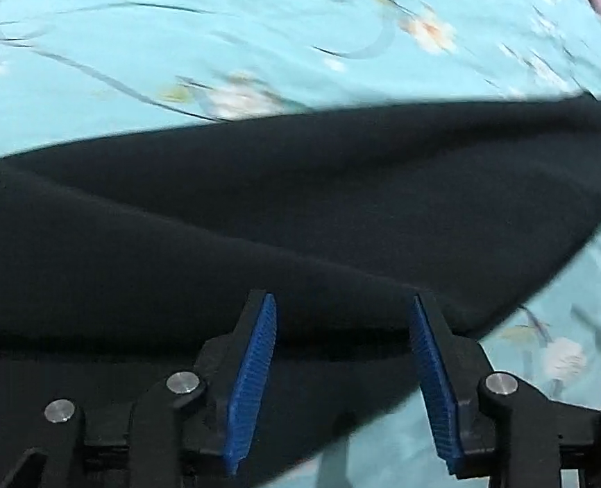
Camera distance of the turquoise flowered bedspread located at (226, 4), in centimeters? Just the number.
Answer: 28.4
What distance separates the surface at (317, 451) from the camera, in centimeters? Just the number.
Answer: 16.0
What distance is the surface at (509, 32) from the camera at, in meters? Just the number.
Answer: 0.372
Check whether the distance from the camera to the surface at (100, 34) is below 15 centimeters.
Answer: no
